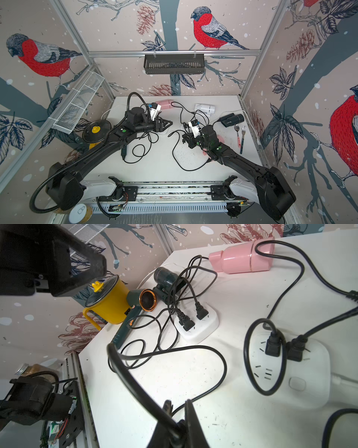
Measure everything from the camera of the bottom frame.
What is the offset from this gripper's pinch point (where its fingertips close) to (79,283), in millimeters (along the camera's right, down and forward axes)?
(-95, -96, 25)

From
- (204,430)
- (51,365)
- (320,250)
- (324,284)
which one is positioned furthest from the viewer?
(51,365)

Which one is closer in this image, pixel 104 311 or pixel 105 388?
pixel 105 388

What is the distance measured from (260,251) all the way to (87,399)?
61.4 centimetres

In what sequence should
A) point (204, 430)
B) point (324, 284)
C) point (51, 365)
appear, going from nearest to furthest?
point (204, 430), point (324, 284), point (51, 365)

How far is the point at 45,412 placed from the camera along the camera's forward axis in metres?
0.32

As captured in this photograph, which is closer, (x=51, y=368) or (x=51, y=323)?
(x=51, y=323)

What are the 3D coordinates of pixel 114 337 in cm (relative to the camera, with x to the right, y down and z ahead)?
(-22.0, 1.0, 43.7)

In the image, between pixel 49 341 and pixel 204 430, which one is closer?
pixel 204 430

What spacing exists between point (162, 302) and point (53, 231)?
370mm

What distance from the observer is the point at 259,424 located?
0.18m

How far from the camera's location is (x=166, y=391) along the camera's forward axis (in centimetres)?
27.9

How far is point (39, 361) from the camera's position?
0.55 metres

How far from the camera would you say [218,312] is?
328 millimetres

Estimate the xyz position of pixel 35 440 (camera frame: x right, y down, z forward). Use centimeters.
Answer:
(-42.5, 29.3, 37.3)

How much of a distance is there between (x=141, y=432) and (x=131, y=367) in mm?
157

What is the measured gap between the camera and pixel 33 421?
0.989ft

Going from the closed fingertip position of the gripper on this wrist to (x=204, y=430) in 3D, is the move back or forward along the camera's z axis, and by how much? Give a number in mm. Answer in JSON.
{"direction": "forward", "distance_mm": 115}

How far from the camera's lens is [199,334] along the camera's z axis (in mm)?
287

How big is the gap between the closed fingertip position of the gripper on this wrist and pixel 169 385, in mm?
198

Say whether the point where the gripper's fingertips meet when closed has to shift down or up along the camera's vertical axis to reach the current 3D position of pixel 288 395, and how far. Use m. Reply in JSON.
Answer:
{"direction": "down", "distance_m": 0.024}

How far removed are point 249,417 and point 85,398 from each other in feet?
1.51

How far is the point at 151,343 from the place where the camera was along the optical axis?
0.39 metres

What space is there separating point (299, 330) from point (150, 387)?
1.050 feet

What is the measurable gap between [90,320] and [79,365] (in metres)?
0.20

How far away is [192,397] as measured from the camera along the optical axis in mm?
247

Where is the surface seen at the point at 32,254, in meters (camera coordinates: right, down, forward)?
(-0.140, -0.072, 0.121)
